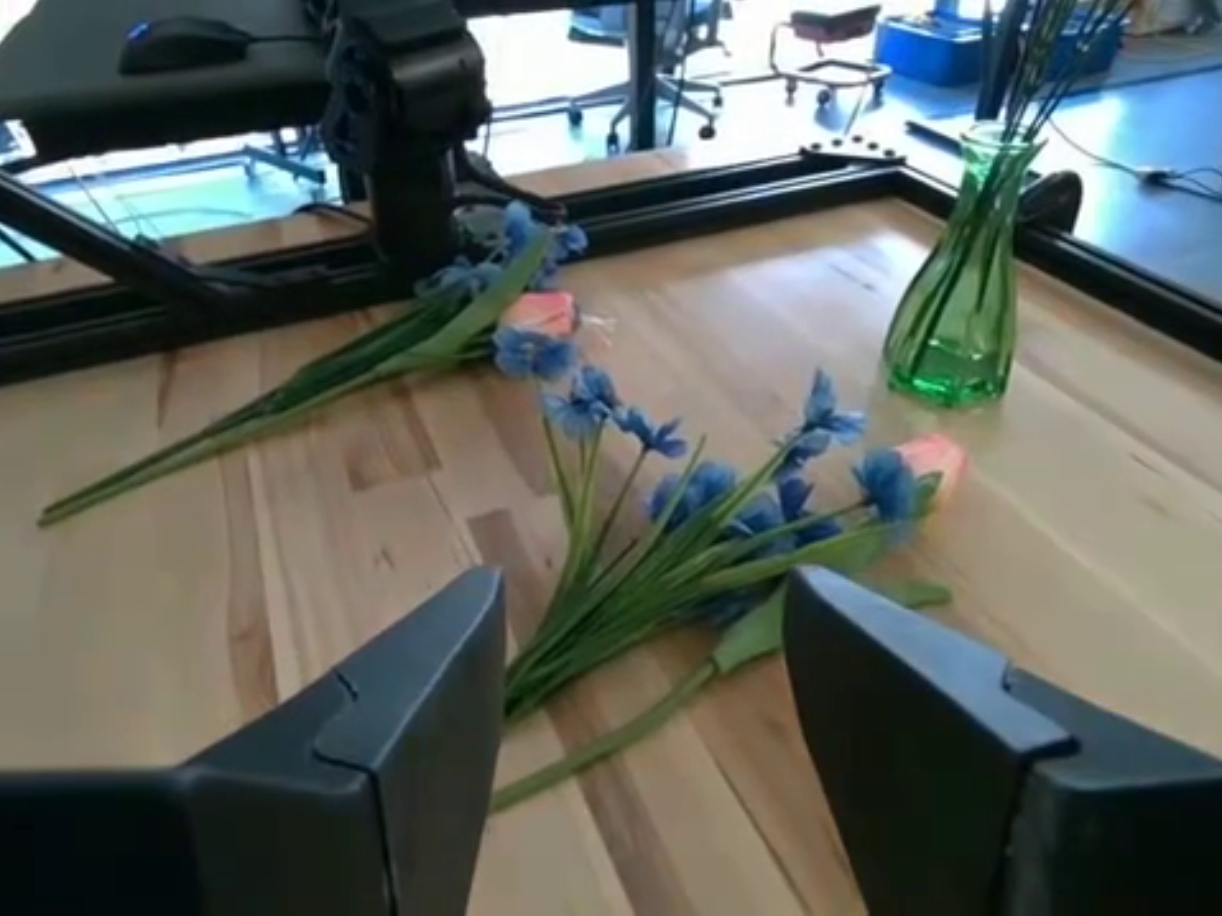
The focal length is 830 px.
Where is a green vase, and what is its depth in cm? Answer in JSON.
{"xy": [952, 332], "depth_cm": 41.0}
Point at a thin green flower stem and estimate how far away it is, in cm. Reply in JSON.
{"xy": [611, 741], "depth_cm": 27.6}
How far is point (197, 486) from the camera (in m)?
0.392
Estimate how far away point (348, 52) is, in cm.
45.8
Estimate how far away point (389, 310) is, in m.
0.524
